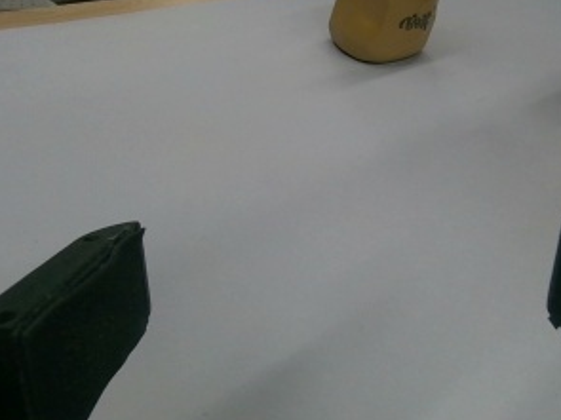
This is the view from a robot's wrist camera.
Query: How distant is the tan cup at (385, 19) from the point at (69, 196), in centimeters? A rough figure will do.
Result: 24 centimeters
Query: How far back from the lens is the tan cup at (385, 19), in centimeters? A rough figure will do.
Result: 30 centimeters
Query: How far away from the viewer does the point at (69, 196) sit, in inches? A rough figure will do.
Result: 8 inches
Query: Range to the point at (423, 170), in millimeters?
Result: 234 millimeters
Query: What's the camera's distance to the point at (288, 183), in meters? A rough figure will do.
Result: 0.22 meters
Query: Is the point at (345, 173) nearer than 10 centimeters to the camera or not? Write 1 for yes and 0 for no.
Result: 0
